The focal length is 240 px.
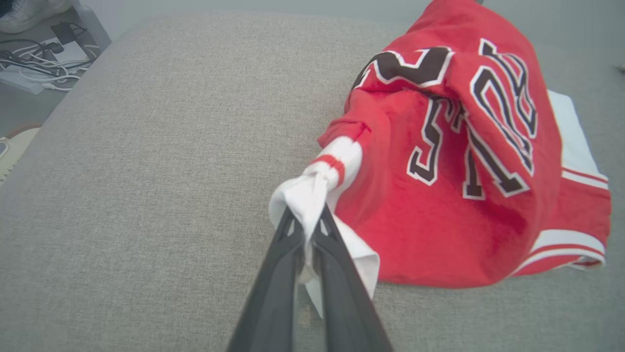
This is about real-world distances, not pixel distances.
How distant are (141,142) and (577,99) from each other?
1.555 feet

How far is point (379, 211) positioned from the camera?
0.154 metres

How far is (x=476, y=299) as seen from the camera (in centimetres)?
16.0

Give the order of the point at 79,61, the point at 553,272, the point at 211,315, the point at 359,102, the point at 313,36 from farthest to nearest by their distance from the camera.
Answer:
the point at 79,61
the point at 313,36
the point at 553,272
the point at 211,315
the point at 359,102

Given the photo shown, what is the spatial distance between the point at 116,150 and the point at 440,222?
259 mm

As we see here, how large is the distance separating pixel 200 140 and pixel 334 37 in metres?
0.220

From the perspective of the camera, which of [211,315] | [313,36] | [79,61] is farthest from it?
[79,61]

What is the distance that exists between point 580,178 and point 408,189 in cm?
17.4

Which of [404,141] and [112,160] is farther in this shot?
[112,160]

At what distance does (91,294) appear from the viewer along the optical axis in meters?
0.149

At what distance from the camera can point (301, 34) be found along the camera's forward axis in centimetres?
31.3

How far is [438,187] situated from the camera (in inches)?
6.00

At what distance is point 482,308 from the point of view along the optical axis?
15.8cm

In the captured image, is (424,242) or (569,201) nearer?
(424,242)

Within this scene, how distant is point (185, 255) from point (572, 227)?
28.1cm

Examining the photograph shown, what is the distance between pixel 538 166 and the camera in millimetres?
129

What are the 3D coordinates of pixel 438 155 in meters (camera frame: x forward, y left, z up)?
(0.149, -0.079, 0.010)

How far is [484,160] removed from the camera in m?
0.126

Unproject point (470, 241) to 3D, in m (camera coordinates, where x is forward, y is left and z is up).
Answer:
(0.146, -0.098, -0.042)

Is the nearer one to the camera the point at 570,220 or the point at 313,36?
the point at 570,220

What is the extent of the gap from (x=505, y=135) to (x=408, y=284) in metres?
0.108

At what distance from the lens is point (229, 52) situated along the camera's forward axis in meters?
0.281

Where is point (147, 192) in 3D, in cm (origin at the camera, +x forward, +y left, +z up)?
(18.3, 12.6, -1.6)
